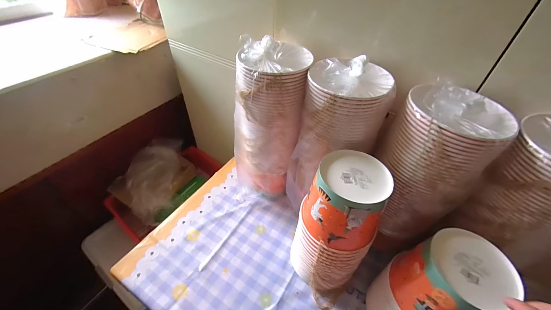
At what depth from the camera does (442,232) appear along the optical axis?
0.42m

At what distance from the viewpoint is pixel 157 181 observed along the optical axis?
1001 millimetres

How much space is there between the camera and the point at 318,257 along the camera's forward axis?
0.50m

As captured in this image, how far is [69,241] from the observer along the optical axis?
101.0 centimetres

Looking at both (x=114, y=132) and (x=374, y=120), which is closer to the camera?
(x=374, y=120)

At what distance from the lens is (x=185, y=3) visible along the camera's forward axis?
62.99 inches

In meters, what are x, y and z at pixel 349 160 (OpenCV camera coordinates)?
(0.144, 0.011, 0.470)

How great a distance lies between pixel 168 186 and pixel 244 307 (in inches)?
25.33

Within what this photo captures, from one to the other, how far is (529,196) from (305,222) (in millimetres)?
361

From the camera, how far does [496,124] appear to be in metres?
0.43

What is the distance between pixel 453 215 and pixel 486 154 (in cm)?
17.1

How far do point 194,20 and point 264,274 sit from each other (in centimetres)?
171.9

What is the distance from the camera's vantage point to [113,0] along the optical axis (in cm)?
136.6

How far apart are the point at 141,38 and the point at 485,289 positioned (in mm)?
1311

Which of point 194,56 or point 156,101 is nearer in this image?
point 194,56

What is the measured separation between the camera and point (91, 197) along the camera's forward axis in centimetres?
103.1

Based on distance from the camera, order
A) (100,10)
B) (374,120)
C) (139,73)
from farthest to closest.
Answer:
(100,10)
(139,73)
(374,120)

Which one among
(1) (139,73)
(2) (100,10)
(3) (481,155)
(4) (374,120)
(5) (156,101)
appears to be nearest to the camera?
(3) (481,155)

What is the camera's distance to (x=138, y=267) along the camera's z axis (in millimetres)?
619

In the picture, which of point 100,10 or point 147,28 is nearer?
point 147,28

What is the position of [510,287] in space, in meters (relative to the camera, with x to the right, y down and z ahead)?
(0.359, 0.202, 0.371)

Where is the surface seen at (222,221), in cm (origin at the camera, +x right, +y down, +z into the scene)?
(-16.0, 19.8, 72.9)

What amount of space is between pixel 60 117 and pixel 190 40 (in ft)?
3.69
